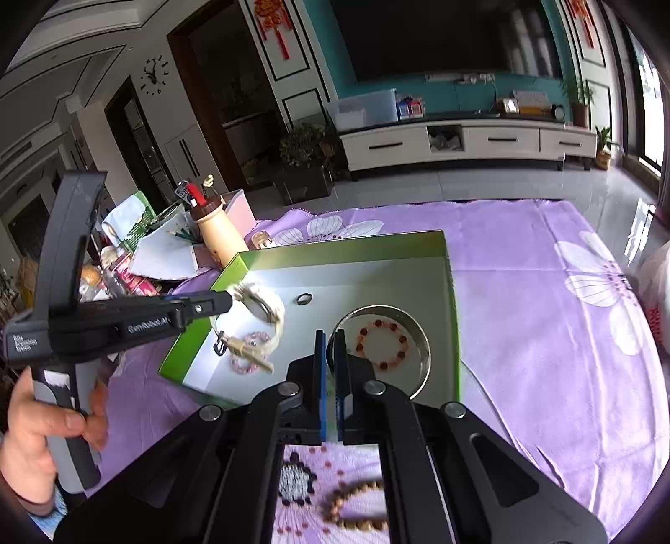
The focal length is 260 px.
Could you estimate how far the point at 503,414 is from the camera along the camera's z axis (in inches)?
6.21

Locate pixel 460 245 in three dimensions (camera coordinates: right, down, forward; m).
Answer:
(0.188, -0.040, 0.340)

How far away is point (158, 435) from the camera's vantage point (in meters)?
0.222

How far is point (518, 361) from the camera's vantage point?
0.615ft

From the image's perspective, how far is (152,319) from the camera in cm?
11.4

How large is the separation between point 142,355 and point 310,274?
13.28 inches

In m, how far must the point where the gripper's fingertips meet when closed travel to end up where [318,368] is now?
0.038

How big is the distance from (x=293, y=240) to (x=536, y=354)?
0.435m

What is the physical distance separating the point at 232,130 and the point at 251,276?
120.35 inches

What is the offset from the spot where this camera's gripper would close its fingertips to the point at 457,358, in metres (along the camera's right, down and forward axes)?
(0.085, 0.022, 0.024)

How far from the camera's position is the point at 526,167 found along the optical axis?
1.368 m

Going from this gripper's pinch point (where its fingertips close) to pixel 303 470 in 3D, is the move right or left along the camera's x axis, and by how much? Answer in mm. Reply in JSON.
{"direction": "left", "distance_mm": 25}

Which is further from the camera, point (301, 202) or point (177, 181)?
point (177, 181)

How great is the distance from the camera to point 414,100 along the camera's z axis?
1.409 metres

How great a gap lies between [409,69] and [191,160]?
236.6cm

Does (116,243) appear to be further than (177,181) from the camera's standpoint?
No

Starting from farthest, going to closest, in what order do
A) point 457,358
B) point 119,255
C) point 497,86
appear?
point 497,86
point 119,255
point 457,358

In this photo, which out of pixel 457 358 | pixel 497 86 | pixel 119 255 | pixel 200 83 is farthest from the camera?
pixel 200 83

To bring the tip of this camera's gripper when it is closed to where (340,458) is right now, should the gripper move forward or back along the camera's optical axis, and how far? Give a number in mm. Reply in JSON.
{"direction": "forward", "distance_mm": 48}

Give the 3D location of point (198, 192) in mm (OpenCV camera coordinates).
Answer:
(-242, -146, 409)

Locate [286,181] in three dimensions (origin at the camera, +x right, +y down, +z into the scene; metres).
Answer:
(-0.325, -0.661, 1.779)

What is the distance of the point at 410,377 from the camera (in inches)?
8.56

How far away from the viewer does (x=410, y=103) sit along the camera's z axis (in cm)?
142.2

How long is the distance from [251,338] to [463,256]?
302 millimetres

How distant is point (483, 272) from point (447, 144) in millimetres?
1620

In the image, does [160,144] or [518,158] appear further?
[160,144]

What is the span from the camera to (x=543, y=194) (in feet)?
3.619
